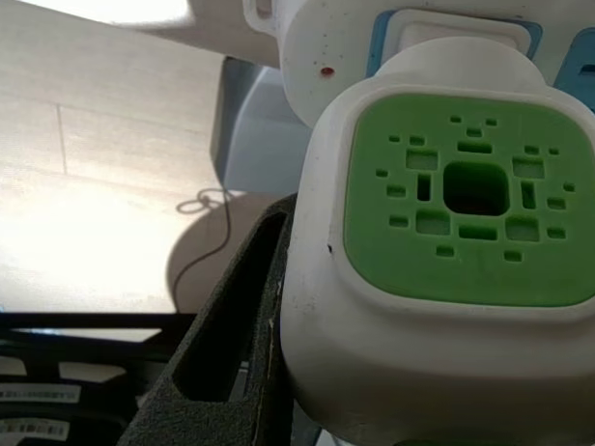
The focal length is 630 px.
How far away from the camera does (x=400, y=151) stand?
8.7cm

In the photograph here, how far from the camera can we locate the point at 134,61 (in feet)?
3.408

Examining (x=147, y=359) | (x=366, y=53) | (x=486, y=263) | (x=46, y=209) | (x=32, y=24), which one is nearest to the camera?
(x=486, y=263)

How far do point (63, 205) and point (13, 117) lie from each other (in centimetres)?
23.8

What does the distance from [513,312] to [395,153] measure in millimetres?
27

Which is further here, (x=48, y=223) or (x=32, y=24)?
(x=48, y=223)

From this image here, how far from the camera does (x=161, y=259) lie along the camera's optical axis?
1.497 metres

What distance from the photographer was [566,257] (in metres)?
0.078

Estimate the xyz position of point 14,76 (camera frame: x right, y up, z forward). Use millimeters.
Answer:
(-438, 231, 1080)

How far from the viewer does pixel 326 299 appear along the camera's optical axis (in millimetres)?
80

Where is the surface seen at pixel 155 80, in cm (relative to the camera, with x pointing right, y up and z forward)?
(-22.1, 23.0, 106.9)

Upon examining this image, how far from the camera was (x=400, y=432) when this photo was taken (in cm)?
8.1

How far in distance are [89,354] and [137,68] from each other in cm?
78.3

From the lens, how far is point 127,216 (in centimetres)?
137.0

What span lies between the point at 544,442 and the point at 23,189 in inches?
53.02

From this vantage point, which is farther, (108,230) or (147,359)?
(108,230)

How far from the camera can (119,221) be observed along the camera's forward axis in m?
1.383

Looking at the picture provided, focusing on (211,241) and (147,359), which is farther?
(211,241)

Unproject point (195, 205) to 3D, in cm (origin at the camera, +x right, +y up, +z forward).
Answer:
(-19.8, 3.6, 132.5)

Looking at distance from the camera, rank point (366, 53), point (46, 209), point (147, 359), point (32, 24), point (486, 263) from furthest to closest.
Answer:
point (46, 209) → point (32, 24) → point (147, 359) → point (366, 53) → point (486, 263)

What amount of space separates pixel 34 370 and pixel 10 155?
3.208 feet

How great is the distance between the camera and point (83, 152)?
3.987 feet

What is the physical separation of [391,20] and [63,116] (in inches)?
42.80
